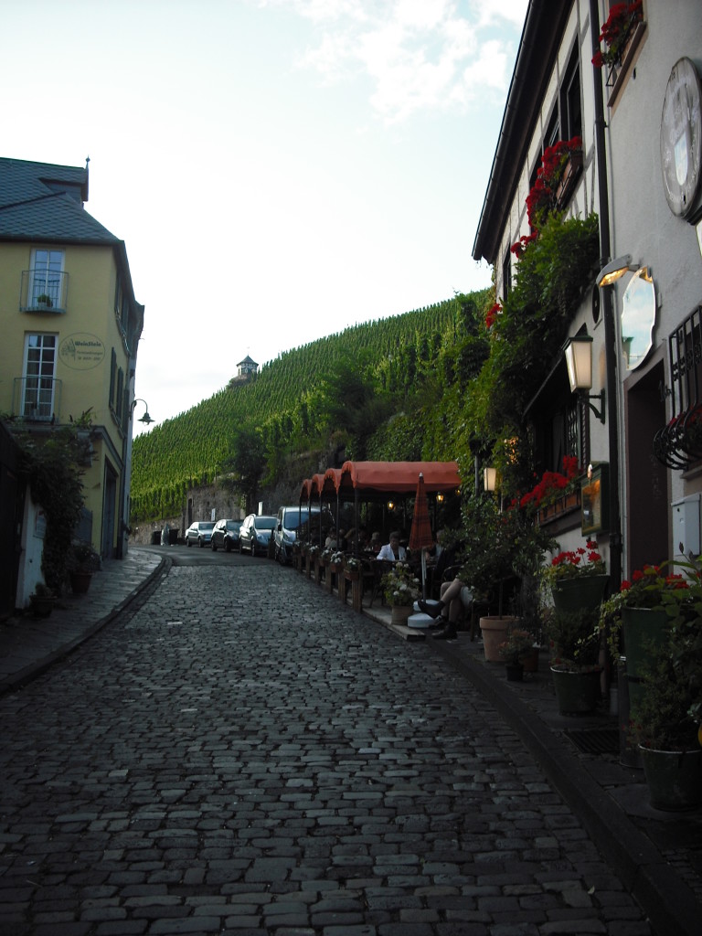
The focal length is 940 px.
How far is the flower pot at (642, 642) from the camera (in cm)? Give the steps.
Edge pixels: (639, 608), (639, 677)
Physical size ≈ 36.9 cm
Size in the image = 677 - 608 = 69 px
Depth = focal length * physical size / size in the image = 940 * 36.9 / 69 = 502.7 cm
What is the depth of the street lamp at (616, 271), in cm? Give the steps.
Edge pixels: (597, 285), (631, 257)
Physical size ≈ 35.6 cm
Size in the image = sqrt((631 - 597)^2 + (285 - 257)^2) = 44 px
Depth = focal length * physical size / size in the image = 940 * 35.6 / 44 = 760.5 cm
